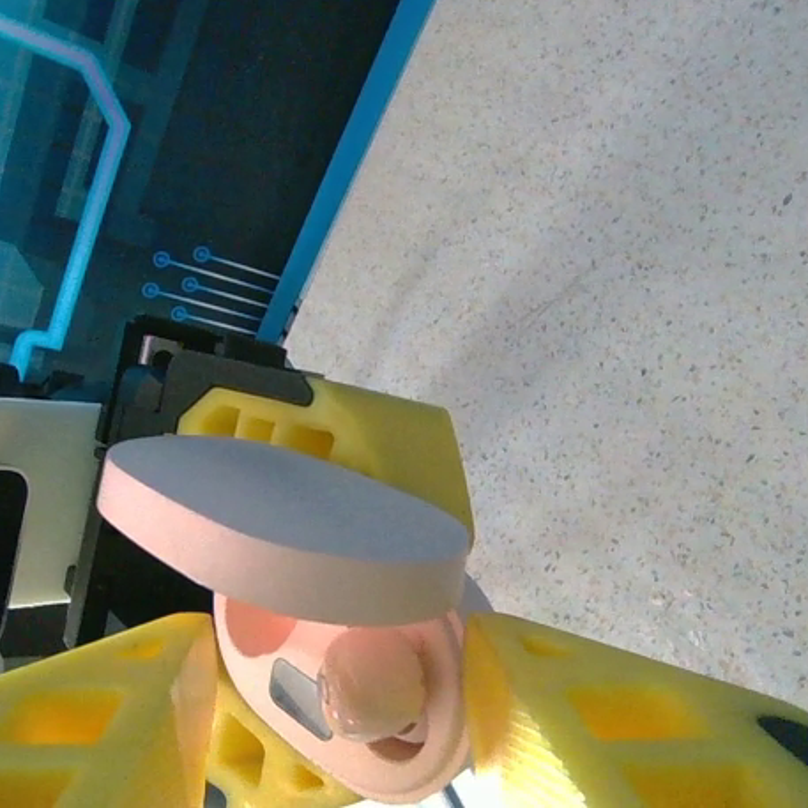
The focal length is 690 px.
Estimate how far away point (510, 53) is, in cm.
51.9
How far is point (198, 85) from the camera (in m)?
0.662
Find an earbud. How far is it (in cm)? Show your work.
Location: (370, 676)
Edge pixels: (319, 685), (423, 685)
Apparent span = 423 - 319 = 104 px
Real span ~ 1.3 cm
Depth = focal length * real span / apparent span = 690 * 1.3 / 104 = 8.6 cm
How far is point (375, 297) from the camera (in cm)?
60.9
